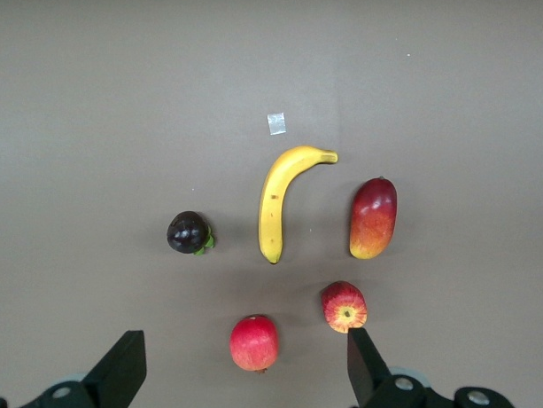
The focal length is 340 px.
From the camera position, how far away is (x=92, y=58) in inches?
19.96

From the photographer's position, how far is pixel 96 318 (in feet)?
1.871

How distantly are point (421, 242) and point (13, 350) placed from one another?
0.707m

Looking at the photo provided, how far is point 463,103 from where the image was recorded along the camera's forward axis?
19.86 inches

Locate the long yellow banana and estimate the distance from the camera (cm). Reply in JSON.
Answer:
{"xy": [276, 198], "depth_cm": 49.7}

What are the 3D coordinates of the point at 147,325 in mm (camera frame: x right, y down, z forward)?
(-208, 204, 570)

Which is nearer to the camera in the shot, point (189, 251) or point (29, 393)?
point (189, 251)

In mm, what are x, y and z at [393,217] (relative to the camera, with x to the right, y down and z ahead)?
(175, 20, 492)

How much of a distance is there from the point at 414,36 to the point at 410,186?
0.709ft

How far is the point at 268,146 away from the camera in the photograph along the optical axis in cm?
52.1

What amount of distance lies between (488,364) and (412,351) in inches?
5.07

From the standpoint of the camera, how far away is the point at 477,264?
539 millimetres

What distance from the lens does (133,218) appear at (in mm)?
542

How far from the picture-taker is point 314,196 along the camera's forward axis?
531 mm

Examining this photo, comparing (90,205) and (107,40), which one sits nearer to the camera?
(107,40)

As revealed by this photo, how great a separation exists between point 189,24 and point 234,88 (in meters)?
0.111

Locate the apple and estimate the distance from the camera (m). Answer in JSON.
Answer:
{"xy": [344, 305], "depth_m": 0.494}

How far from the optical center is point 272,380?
57.9 cm
